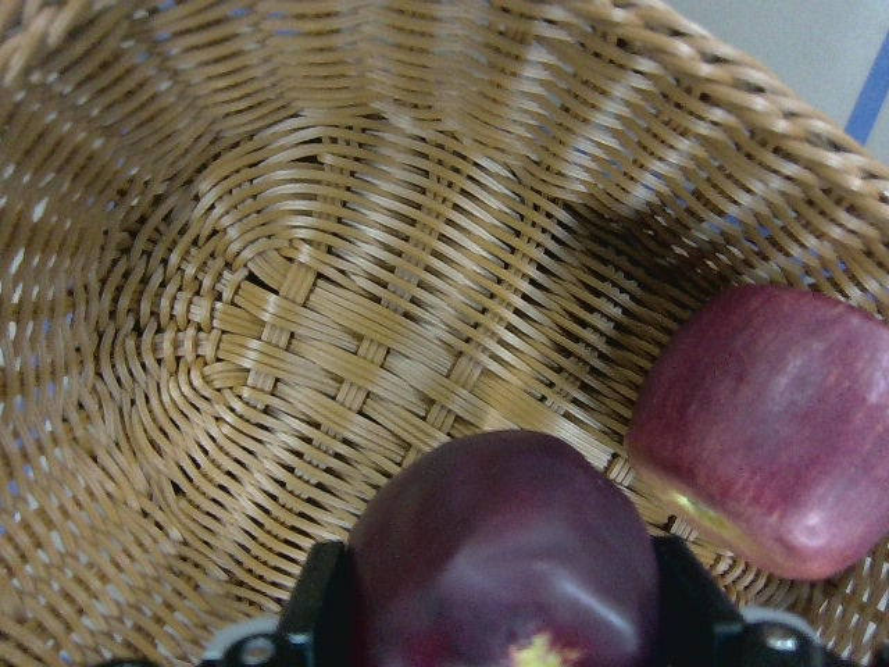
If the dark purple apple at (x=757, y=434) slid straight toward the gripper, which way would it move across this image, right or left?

left

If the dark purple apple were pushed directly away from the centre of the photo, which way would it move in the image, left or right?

right

